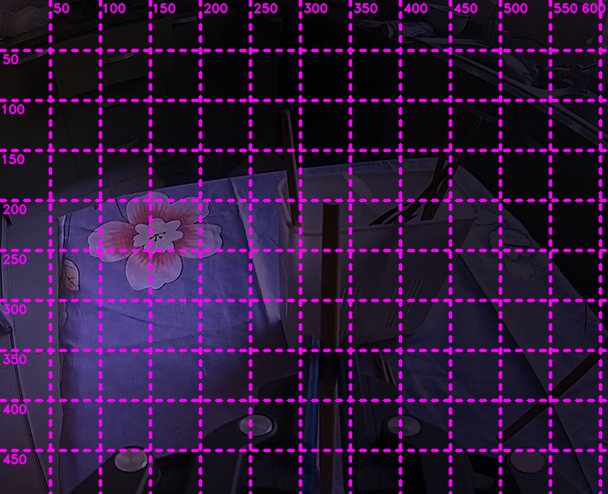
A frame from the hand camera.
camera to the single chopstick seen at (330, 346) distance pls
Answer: The camera is separated from the single chopstick seen at (330, 346) by 4.6 in.
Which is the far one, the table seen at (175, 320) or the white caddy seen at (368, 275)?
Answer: Comparing the table seen at (175, 320) with the white caddy seen at (368, 275), the object at greater depth is the table.
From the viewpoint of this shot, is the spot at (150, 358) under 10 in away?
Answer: nope
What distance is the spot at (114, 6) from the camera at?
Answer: The picture puts the spot at (114, 6) at a depth of 51.8 in.
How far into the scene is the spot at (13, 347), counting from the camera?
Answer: The camera's distance to the spot at (13, 347) comes out to 41.6 in.
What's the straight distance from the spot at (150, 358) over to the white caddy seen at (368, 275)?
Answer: Going straight from the spot at (150, 358) to the white caddy seen at (368, 275) covers 8.5 in.
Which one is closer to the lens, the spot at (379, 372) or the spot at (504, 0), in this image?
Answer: For the spot at (379, 372) versus the spot at (504, 0), closer to the camera is the spot at (379, 372).
